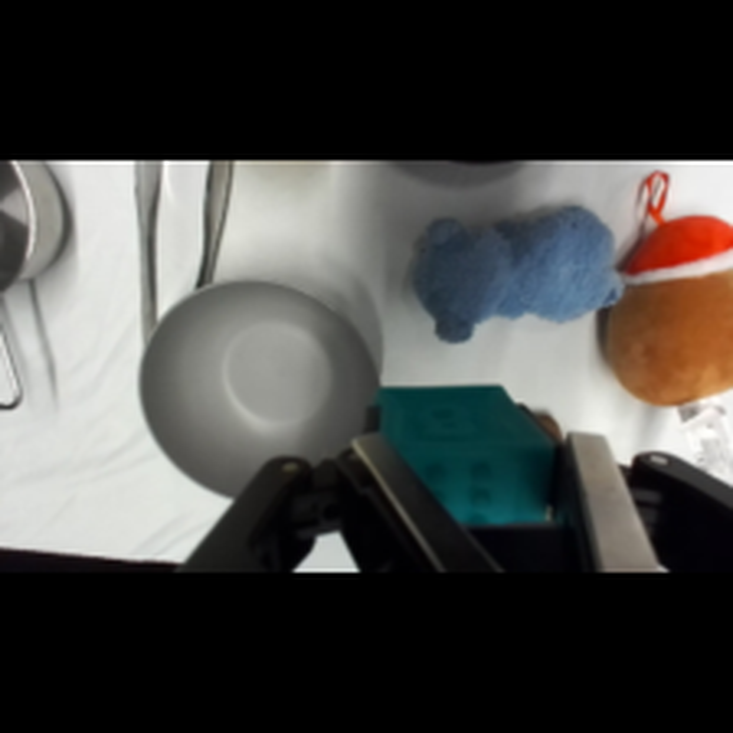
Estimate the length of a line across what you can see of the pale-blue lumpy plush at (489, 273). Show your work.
Actual size ≈ 14.1 cm
Edges: (415, 288), (614, 250)
Apparent size = √((614 - 415)² + (288 - 250)²) = 203 px
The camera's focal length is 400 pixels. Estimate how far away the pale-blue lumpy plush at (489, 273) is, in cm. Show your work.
Depth = focal length × actual size / apparent size = 400 × 14.1 / 203 = 27.8 cm
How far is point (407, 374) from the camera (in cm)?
34.4
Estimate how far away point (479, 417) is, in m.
0.14
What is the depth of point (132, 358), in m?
0.34
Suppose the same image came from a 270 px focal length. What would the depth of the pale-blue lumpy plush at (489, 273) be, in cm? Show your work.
Depth = focal length × actual size / apparent size = 270 × 14.1 / 203 = 18.8 cm
